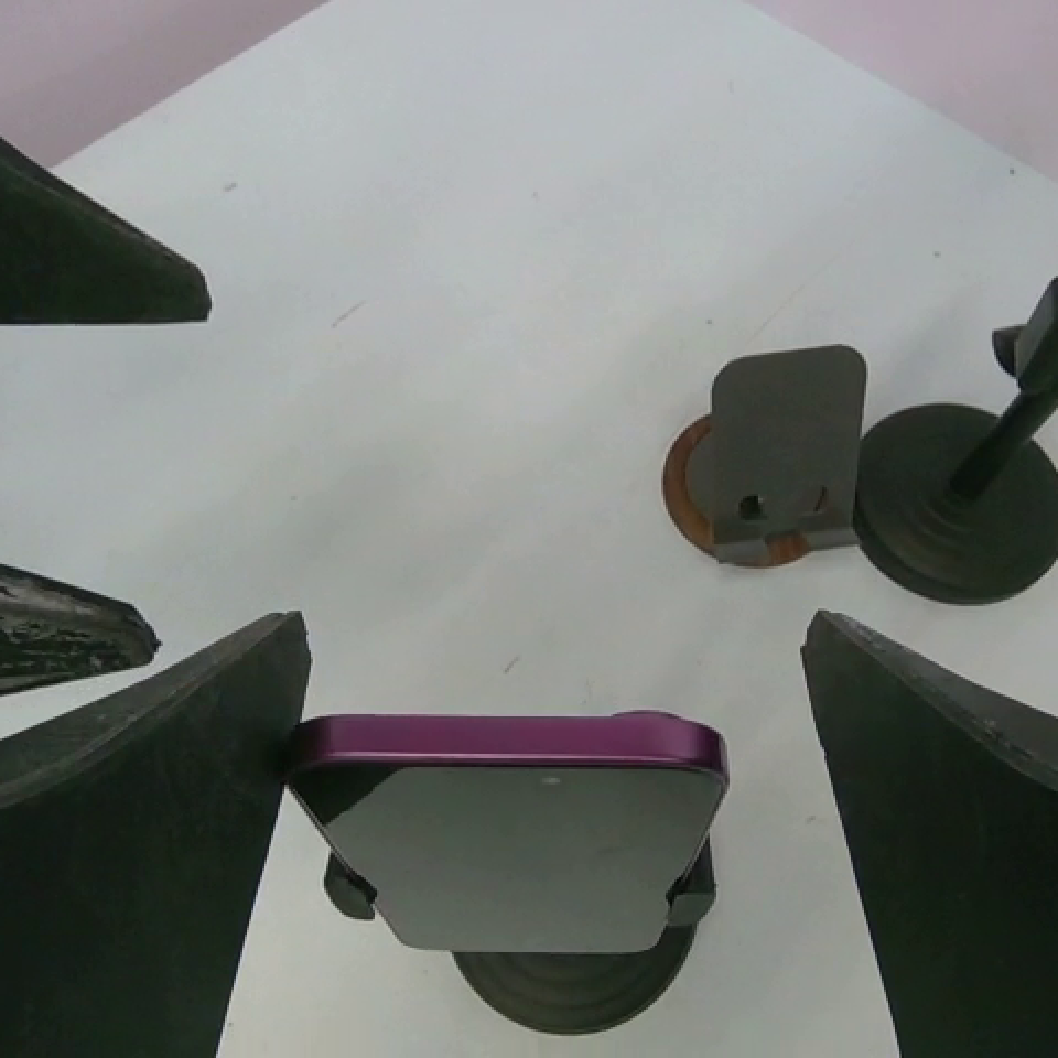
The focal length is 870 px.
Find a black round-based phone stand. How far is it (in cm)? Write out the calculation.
Position in the image: (547, 992)
Edge pixels: (482, 998), (674, 974)
Size in pixels = √((674 − 482)² + (998 − 974)²) = 193 px
Actual size ≈ 8.1 cm
Depth = focal length × actual size ÷ size in pixels = 870 × 8.1 ÷ 193 = 36.5 cm
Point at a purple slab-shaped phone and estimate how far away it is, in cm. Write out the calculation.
Position in the image: (499, 832)
Edge pixels: (328, 837), (707, 831)
Size in pixels = √((707 − 328)² + (837 − 831)²) = 379 px
Actual size ≈ 6.9 cm
Depth = focal length × actual size ÷ size in pixels = 870 × 6.9 ÷ 379 = 15.8 cm
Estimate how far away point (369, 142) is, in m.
0.574
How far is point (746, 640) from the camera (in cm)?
42.5
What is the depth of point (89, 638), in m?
0.137
